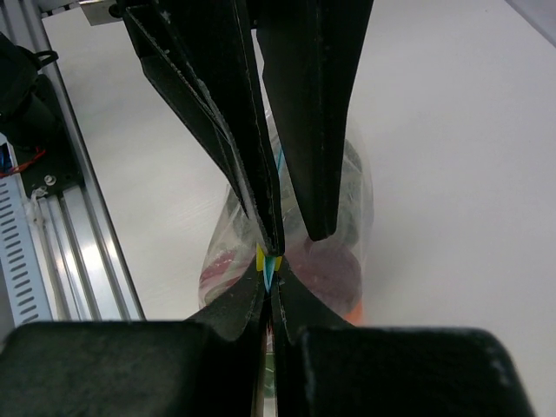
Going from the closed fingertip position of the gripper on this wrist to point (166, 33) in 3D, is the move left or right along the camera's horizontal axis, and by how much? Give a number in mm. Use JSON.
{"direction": "left", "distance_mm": 27}

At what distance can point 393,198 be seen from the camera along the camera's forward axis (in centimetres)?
43.2

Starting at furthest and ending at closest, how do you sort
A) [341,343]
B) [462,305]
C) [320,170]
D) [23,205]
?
[23,205]
[462,305]
[320,170]
[341,343]

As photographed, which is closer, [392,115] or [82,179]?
[82,179]

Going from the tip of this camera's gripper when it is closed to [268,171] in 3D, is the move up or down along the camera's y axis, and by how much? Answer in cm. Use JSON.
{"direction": "up", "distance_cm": 3.1}

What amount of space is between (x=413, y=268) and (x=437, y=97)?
10.20 inches

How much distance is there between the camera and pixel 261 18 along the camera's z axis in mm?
103

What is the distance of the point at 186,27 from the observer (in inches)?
2.64

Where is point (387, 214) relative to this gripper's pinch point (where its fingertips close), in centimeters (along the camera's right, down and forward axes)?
(14.0, -1.7, 27.6)

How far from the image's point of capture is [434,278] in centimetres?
39.5

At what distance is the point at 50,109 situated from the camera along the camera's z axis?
475 millimetres

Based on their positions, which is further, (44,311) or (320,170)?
(44,311)

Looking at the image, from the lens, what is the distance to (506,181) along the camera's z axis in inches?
17.32

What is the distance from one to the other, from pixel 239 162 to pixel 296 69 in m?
0.028

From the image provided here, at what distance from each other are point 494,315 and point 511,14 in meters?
0.495

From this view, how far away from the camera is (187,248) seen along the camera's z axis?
41.2 centimetres

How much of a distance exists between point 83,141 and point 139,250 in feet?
0.628

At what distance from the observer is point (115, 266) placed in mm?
403

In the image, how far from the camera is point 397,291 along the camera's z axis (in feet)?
1.279

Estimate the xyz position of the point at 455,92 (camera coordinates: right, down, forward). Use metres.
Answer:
(0.260, -0.174, 0.493)

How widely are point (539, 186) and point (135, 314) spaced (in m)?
0.525

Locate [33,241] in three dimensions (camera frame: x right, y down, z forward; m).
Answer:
(-0.300, 0.036, 0.413)

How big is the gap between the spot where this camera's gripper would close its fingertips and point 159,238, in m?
0.303

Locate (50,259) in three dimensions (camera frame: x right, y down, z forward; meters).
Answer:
(-0.273, 0.058, 0.405)

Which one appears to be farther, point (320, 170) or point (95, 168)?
point (95, 168)

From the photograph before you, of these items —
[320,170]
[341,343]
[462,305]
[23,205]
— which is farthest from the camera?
[23,205]

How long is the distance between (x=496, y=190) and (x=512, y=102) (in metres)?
0.151
